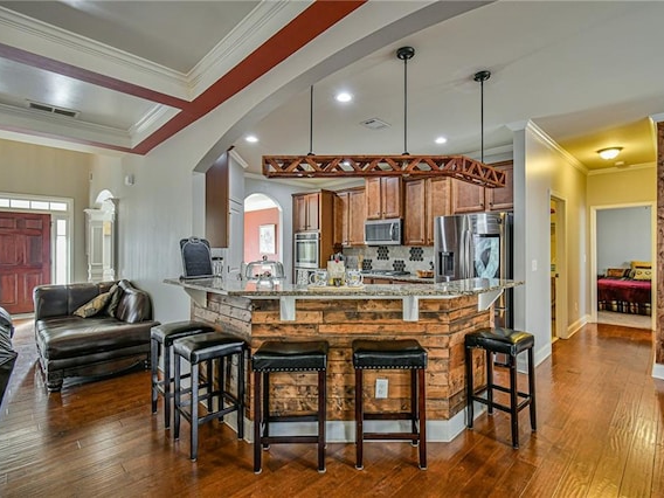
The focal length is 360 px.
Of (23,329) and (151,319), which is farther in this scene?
(23,329)

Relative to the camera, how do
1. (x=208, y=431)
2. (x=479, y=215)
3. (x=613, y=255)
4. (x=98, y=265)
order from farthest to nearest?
(x=613, y=255) → (x=98, y=265) → (x=479, y=215) → (x=208, y=431)

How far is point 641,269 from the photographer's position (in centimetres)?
805

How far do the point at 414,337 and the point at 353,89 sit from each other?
2145 mm

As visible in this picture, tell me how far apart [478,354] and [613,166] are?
5030 mm

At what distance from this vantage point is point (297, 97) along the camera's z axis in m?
3.35

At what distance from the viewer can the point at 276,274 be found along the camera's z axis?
3.12 m

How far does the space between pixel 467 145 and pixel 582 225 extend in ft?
9.71

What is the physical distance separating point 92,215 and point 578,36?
8201 millimetres

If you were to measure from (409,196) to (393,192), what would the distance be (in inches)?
10.7

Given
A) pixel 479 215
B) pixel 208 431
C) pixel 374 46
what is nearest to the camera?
pixel 374 46

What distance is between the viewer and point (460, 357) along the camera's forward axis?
2.65 m

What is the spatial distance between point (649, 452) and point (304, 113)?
3.90 metres

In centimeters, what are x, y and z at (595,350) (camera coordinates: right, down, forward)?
(349, 134, 467)

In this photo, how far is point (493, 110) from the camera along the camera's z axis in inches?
141

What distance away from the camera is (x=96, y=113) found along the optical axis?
4.07 metres

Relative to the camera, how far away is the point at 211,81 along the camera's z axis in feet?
9.71

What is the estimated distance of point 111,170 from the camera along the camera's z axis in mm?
6018

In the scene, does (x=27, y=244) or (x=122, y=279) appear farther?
(x=27, y=244)

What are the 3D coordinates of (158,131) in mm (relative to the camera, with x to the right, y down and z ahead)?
(-1872, -1271, 3997)

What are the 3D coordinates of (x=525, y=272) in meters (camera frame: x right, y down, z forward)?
(2.15, 0.27, 3.95)

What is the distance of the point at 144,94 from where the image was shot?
311 centimetres

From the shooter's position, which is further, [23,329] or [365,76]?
[23,329]
